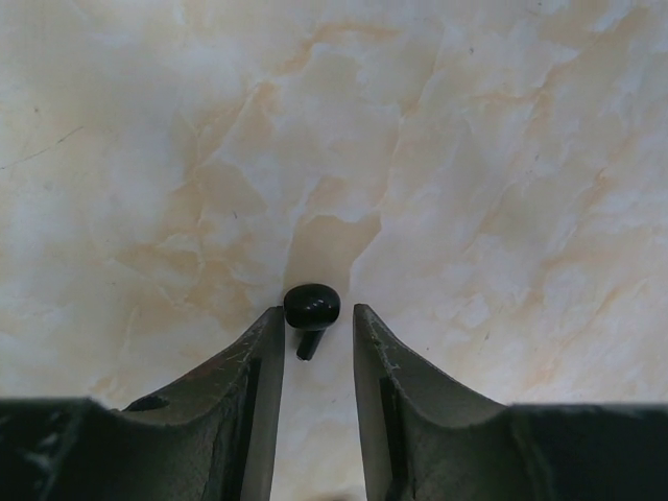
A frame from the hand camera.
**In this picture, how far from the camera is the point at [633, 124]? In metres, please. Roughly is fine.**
around 0.19m

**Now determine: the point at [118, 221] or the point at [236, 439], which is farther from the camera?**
the point at [118, 221]

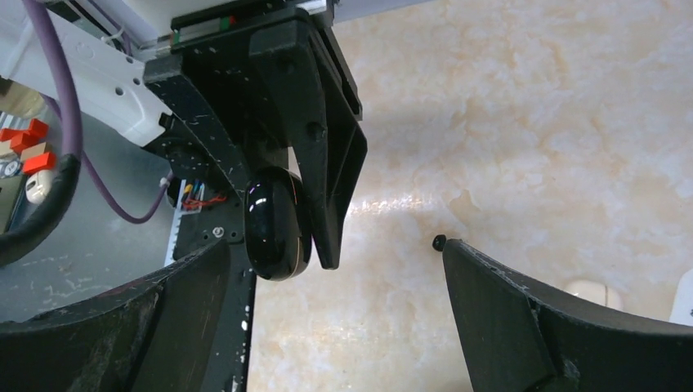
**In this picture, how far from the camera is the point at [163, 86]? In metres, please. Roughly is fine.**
around 0.14m

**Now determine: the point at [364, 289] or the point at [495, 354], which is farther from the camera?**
the point at [364, 289]

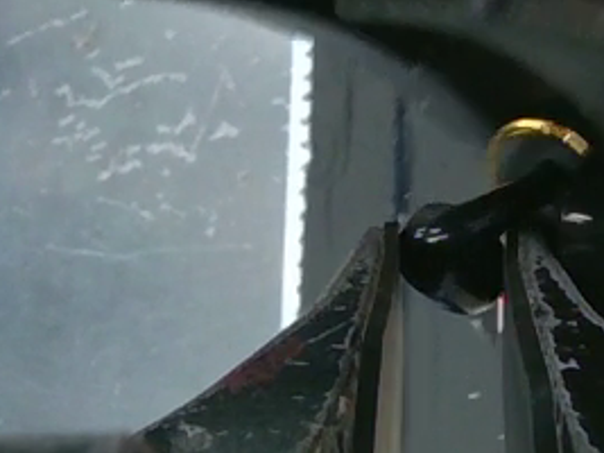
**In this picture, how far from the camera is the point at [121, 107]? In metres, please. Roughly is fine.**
around 0.56m

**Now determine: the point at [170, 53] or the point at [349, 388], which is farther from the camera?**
the point at [170, 53]

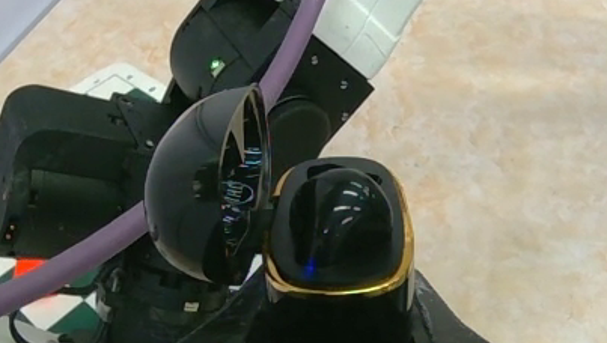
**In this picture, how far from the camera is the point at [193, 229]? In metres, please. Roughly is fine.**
around 0.09m

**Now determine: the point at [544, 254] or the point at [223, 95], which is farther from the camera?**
the point at [544, 254]

